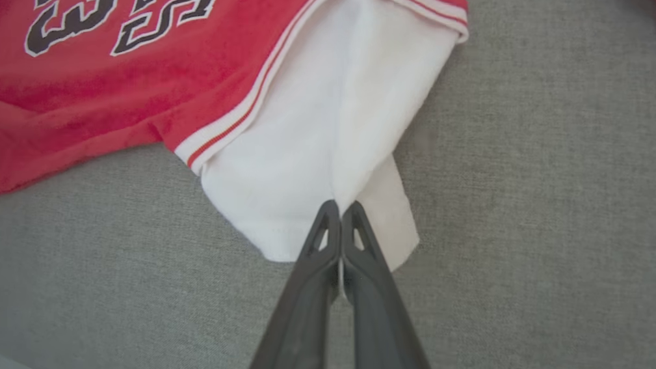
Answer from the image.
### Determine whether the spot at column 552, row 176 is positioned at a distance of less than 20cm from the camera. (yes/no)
Yes.

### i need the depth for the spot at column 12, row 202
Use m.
0.203m.

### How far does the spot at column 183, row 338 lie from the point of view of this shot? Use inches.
6.1in.

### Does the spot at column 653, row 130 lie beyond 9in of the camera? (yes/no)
No.

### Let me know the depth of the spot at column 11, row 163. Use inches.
7.8in.

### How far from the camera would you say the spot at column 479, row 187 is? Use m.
0.127m.

